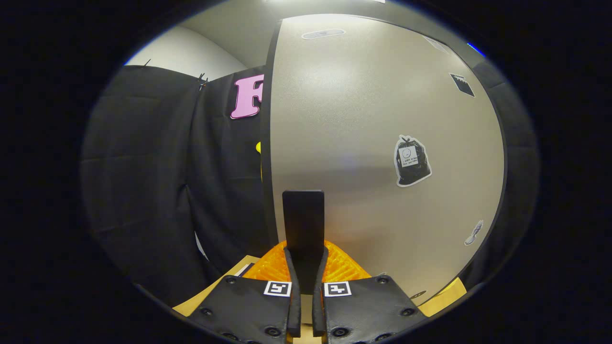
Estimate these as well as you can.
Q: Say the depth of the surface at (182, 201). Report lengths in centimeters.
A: Around 75.0 cm.
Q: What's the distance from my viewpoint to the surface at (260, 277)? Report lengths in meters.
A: Its depth is about 0.072 m.
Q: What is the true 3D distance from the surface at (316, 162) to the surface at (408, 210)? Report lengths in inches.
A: It's about 4.7 in.
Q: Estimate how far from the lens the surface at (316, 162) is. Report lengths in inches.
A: Depth: 5.7 in.
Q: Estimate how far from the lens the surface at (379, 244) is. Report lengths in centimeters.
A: The depth is 14.9 cm.
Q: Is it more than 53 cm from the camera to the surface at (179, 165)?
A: Yes.
